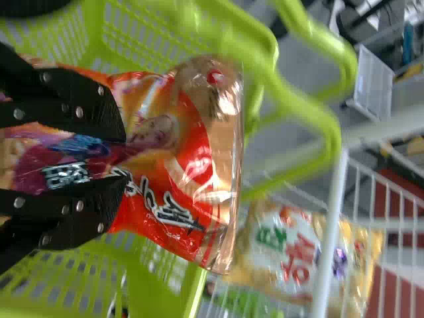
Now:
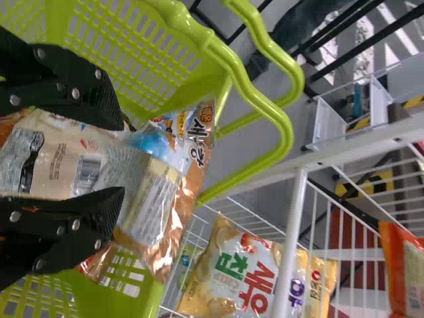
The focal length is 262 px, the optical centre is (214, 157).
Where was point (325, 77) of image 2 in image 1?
[368, 19]
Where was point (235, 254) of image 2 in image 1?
[274, 226]
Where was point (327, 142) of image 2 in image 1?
[371, 97]
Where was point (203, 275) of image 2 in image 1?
[244, 248]
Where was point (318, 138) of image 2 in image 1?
[360, 92]
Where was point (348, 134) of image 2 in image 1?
[395, 87]
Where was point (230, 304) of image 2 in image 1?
[272, 274]
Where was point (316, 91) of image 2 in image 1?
[356, 38]
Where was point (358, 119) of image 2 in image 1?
[407, 67]
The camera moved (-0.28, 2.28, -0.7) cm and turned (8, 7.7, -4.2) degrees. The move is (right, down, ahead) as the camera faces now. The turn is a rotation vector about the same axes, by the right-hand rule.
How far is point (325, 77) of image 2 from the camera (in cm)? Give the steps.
Match in image 1: (368, 19)
Lens distortion: small
Without the rotation = (368, 19) rotated by (-8, -7.7, 4.2) degrees = (324, 79)
Parallax in y = 79 - 77 = 2 px, too small to triangulate
Depth ≈ 229.5 cm
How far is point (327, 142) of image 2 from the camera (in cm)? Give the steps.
Match in image 1: (371, 97)
Lens distortion: small
Without the rotation = (371, 97) rotated by (-8, -7.7, 4.2) degrees = (326, 147)
Parallax in y = 147 - 142 = 5 px, too small to triangulate
Depth ≈ 195.0 cm
